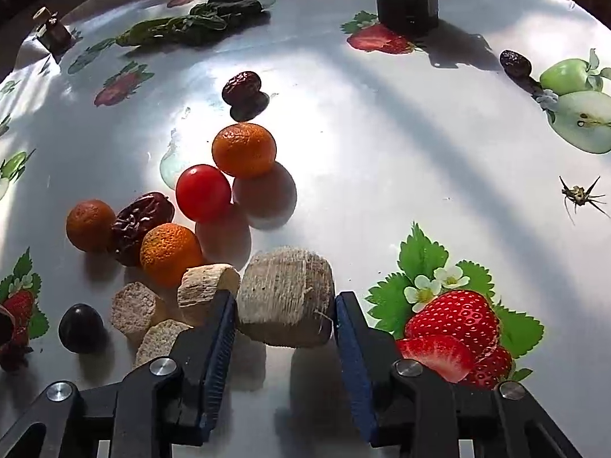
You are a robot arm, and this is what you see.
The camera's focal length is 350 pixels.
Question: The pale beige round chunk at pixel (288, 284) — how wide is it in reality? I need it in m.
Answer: About 0.033 metres

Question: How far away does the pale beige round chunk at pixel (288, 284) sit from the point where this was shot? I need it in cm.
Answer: About 11.8 centimetres

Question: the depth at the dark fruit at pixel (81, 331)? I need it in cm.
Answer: About 14.8 centimetres

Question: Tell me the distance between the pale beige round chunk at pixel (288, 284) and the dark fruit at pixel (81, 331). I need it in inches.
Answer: About 4.4 inches

